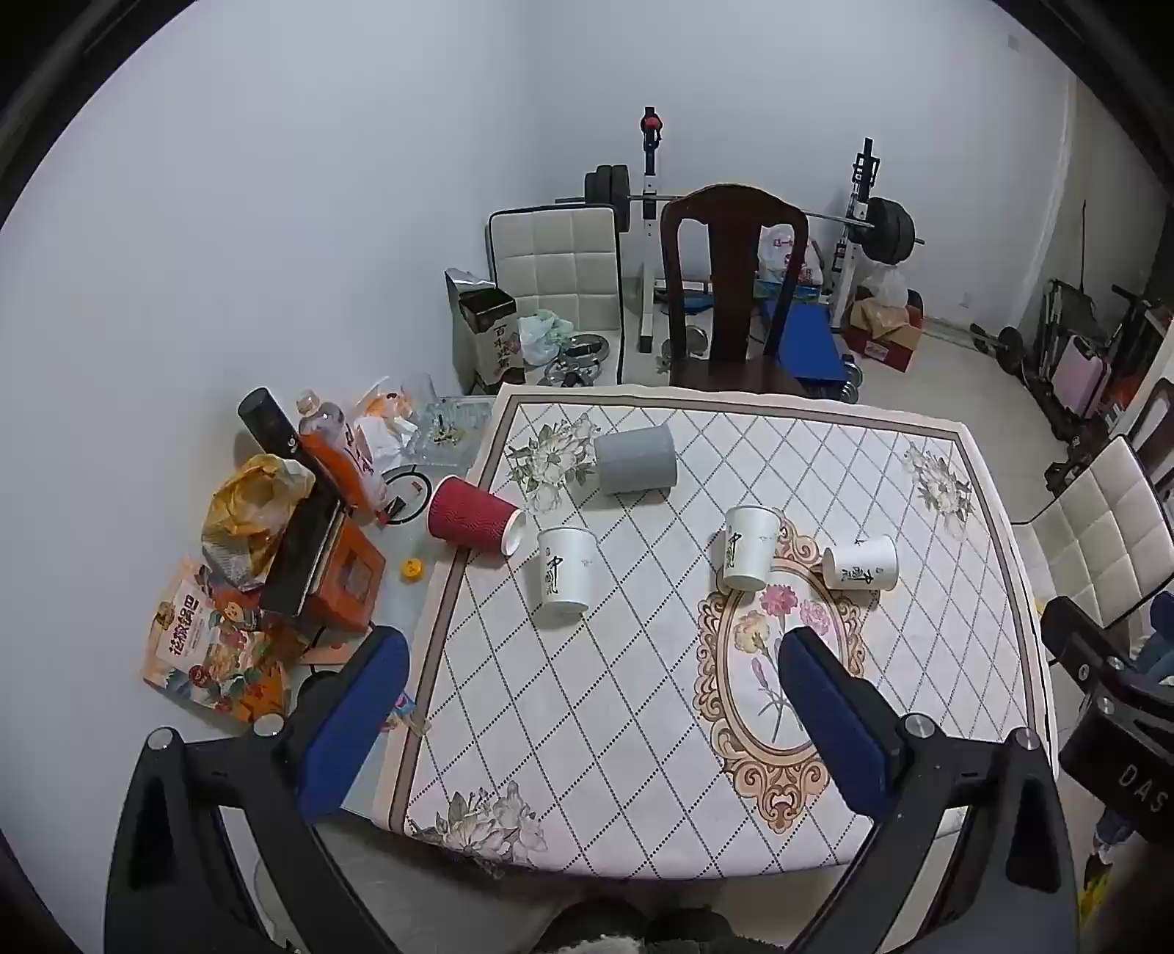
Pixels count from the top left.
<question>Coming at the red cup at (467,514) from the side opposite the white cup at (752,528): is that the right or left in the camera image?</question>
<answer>Left.</answer>
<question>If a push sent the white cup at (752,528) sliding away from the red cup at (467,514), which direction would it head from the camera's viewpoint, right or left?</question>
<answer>Right.</answer>
